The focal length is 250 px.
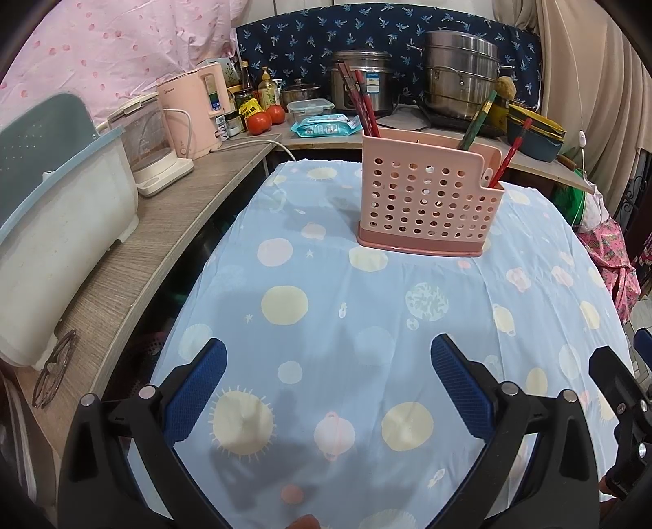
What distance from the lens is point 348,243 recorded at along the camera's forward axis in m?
0.332

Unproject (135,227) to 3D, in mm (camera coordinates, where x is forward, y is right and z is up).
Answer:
(344, -338, 64)

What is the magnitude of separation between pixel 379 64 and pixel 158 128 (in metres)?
0.737

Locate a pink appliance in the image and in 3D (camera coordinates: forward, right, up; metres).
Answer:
(195,110), at (0.478, -0.329, 0.385)

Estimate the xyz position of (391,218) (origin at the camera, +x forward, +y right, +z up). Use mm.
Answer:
(300, 80, 56)

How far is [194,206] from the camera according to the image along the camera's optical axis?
367 mm

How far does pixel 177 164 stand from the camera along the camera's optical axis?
1.553ft

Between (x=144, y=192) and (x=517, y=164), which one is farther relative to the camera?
(x=517, y=164)

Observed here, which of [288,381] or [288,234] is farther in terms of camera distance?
[288,234]

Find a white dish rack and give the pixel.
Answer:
(61,228)

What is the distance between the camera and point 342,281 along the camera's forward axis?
29.0cm

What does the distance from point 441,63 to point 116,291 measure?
979 mm

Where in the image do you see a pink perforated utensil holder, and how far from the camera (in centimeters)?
(428, 204), 27.0 centimeters

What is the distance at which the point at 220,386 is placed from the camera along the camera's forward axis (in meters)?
0.207

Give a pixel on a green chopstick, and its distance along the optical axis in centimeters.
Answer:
(477, 121), 23.3 centimeters

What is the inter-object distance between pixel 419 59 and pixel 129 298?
4.189 feet

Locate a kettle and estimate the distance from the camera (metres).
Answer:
[155,138], 0.503 metres

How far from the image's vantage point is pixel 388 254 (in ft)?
1.034

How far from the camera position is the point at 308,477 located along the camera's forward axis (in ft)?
0.490

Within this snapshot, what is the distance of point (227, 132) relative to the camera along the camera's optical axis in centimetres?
71.2

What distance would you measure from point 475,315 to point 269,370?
0.747 feet

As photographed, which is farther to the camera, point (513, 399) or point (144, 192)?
point (144, 192)

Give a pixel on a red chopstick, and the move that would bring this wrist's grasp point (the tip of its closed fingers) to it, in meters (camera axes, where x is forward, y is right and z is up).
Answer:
[509,156], offset (0.113, 0.242, 0.177)
